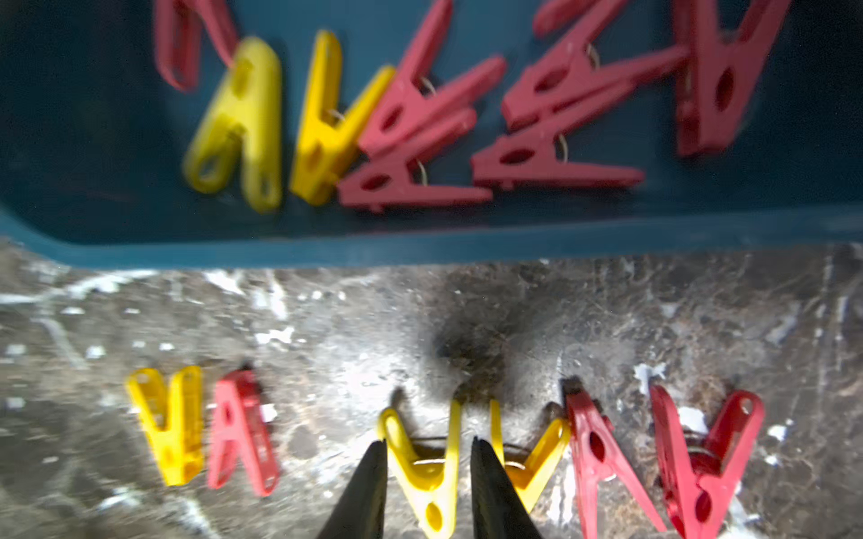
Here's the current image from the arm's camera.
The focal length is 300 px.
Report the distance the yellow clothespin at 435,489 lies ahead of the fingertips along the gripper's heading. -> about 1.1 cm
